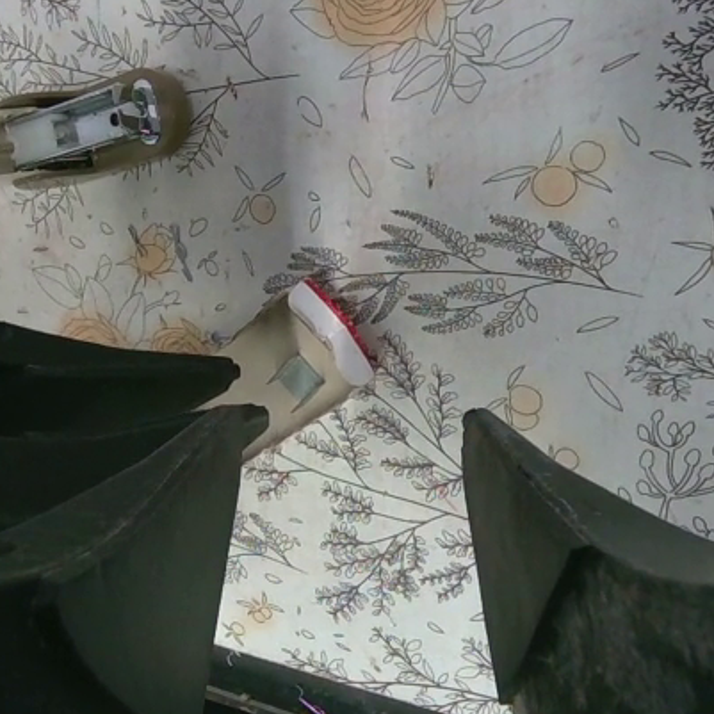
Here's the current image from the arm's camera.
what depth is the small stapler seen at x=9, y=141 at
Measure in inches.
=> Looks like 8.9 inches.
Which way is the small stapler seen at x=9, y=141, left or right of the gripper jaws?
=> It's left for the small stapler seen at x=9, y=141.
